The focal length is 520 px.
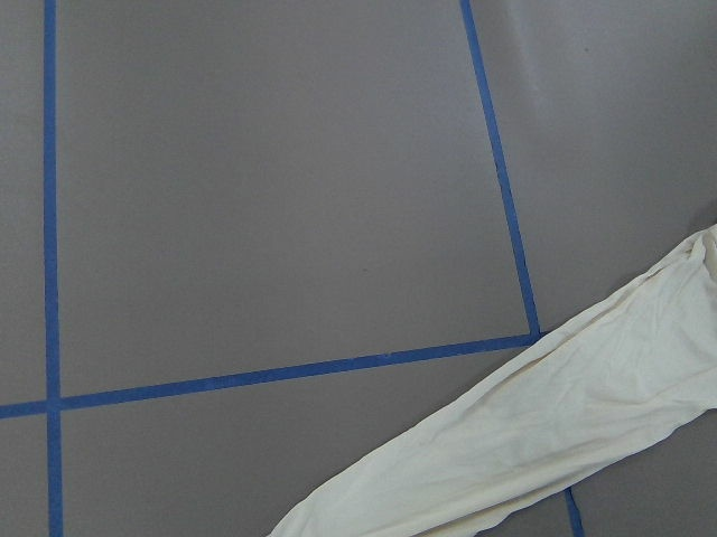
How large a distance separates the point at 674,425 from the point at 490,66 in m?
0.374

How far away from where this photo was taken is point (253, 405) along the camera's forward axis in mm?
418

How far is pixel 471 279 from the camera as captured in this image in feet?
1.524

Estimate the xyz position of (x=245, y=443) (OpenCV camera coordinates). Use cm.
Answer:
(-8.9, 13.6, 41.1)

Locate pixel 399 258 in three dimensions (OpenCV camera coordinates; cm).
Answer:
(3.6, -1.1, 46.1)

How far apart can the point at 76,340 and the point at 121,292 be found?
5.0cm

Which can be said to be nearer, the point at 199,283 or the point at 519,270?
the point at 199,283

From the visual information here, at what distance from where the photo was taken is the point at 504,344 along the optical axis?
45.5 cm

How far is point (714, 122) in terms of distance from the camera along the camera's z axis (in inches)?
20.99

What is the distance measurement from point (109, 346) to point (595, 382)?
40.8cm

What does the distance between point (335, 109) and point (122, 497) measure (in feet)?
1.216

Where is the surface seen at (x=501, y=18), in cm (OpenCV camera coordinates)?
(14.5, -25.9, 53.2)

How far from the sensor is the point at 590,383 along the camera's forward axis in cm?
45.1

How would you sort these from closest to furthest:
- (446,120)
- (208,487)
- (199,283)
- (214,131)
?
(208,487) → (199,283) → (214,131) → (446,120)

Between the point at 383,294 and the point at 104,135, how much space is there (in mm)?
280

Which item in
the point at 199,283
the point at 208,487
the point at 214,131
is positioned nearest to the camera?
the point at 208,487

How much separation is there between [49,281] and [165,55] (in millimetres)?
227

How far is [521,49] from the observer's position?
0.526 metres

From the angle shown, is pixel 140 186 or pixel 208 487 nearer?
pixel 208 487

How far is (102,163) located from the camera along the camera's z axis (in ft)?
1.472

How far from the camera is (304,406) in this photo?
422 mm

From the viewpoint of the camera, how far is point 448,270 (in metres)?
0.464

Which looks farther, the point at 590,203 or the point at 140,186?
the point at 590,203
